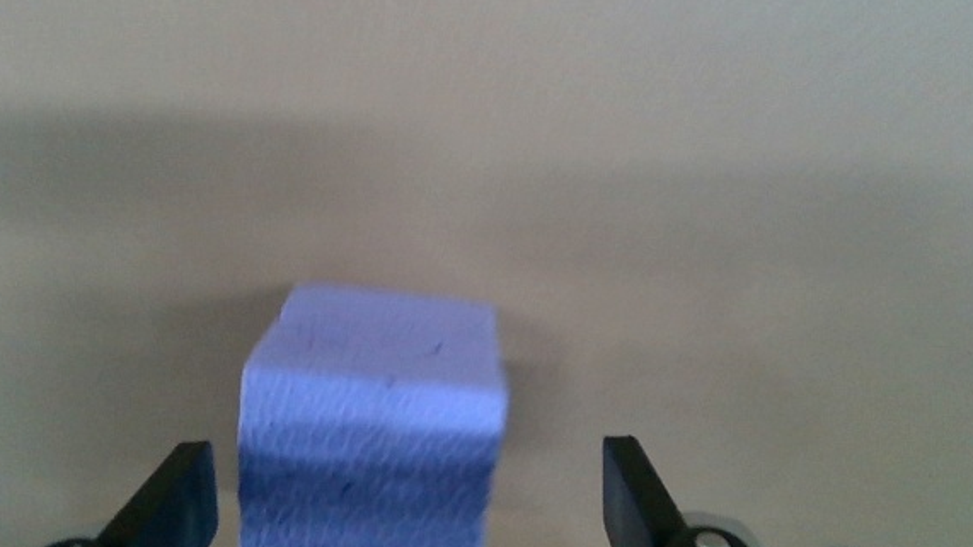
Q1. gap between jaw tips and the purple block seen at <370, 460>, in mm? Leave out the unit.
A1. 27

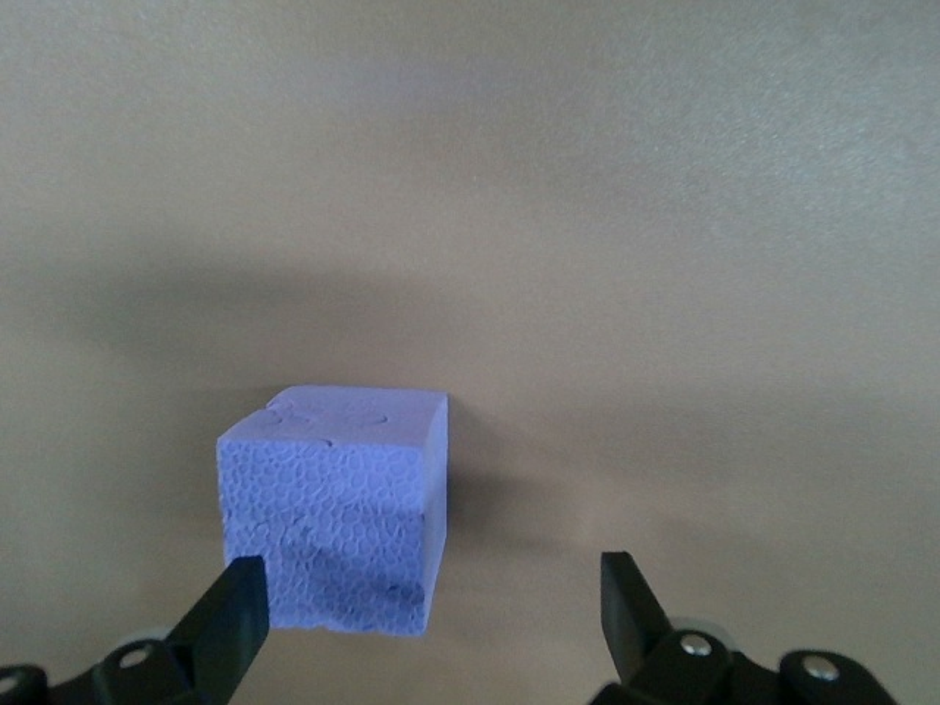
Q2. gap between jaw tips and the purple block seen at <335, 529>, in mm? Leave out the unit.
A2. 32

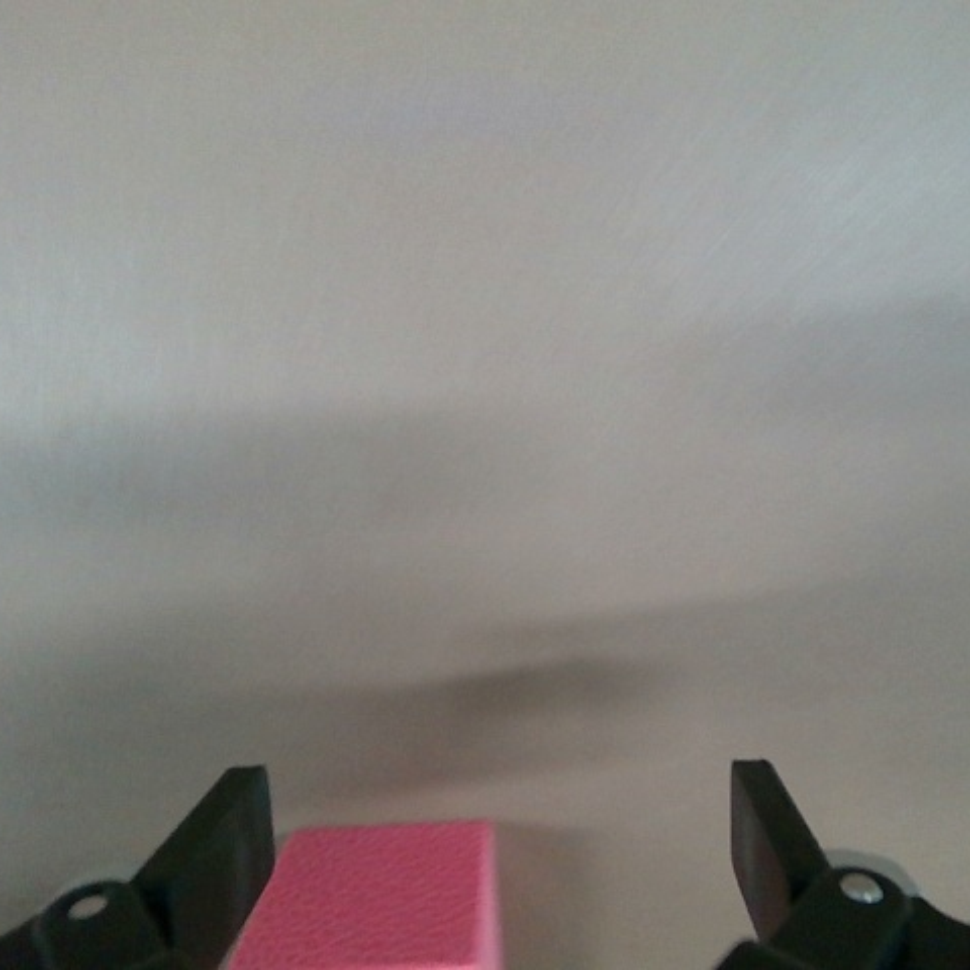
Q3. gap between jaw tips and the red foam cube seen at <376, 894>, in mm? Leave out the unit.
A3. 78

